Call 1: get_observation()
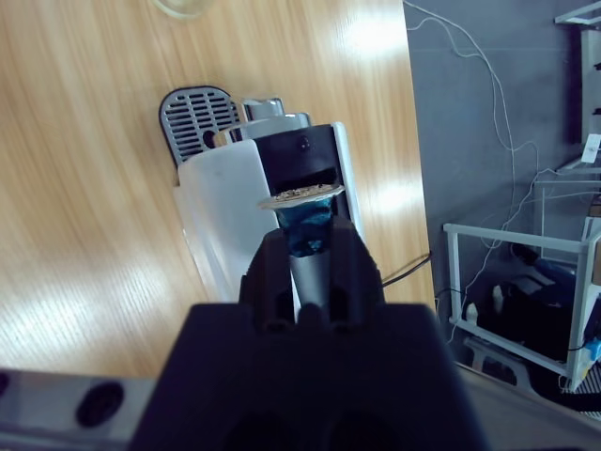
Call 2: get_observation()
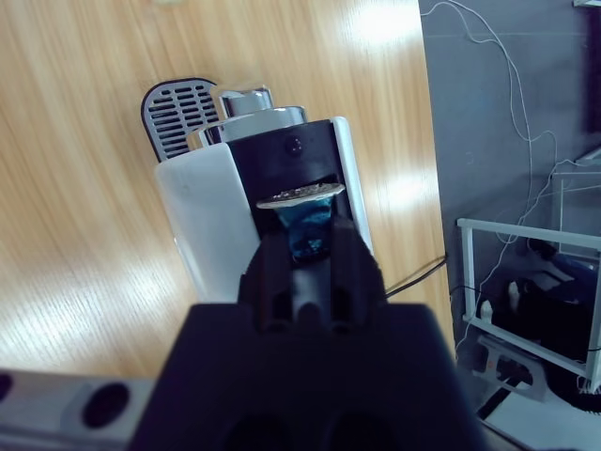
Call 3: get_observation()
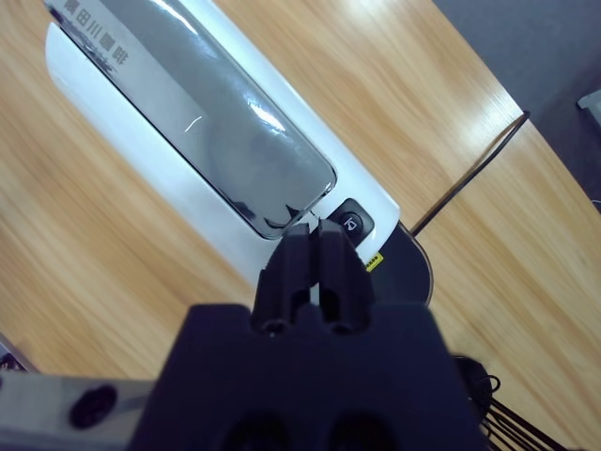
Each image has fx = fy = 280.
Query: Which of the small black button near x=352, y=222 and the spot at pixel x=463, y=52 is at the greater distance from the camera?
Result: spot at pixel x=463, y=52
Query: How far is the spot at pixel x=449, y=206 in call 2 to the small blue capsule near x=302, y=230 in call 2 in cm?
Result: 180.8
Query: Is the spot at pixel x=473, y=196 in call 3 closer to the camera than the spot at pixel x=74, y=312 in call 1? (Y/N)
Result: N
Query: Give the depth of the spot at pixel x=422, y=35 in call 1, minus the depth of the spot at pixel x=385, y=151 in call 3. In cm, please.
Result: 111.0
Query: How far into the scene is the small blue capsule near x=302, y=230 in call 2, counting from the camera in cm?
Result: 11.2
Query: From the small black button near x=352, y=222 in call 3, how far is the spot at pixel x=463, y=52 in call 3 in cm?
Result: 40.7
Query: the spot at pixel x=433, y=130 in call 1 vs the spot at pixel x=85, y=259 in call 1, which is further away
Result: spot at pixel x=433, y=130 in call 1
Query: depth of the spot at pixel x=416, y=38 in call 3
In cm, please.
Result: 37.9
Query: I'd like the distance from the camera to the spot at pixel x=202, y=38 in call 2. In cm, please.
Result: 28.1
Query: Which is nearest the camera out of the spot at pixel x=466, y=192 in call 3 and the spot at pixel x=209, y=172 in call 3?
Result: spot at pixel x=209, y=172 in call 3
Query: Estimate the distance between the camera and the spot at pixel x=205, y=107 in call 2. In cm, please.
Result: 27.3
